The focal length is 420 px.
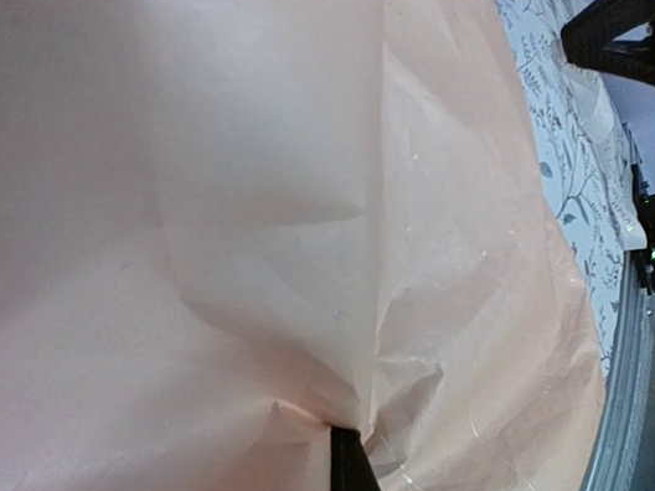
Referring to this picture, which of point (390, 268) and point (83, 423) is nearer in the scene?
point (83, 423)

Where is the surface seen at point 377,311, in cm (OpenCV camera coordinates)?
(1.4, 1.9, 11.7)

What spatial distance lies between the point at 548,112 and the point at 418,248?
204 millimetres

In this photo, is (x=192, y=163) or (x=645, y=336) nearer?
(x=192, y=163)

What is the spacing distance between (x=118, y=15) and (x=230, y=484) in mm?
112

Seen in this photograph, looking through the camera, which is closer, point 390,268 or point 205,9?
point 205,9

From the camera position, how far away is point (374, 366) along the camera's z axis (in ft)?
0.368

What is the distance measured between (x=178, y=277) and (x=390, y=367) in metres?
0.063

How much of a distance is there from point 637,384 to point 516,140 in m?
0.297

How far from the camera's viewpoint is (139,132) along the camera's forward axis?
0.288 ft

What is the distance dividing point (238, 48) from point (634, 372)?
40.4 centimetres

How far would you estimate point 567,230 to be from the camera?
0.235 m

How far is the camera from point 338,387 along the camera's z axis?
103 mm

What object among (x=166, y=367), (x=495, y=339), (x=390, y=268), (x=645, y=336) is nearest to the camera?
(x=166, y=367)

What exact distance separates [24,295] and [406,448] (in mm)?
105

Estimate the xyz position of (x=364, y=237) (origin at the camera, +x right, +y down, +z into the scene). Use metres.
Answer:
(0.010, -0.002, 0.118)

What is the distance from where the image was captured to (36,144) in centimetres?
7.2

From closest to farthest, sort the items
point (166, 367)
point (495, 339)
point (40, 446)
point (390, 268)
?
point (40, 446), point (166, 367), point (390, 268), point (495, 339)

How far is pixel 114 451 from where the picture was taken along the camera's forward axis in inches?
2.76

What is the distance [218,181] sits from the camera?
0.321 feet

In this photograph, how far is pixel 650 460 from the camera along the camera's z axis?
34.6 cm

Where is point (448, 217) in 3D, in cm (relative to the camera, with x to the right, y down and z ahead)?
(4.2, -1.0, 14.4)

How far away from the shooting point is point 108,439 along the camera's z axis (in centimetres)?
7.0
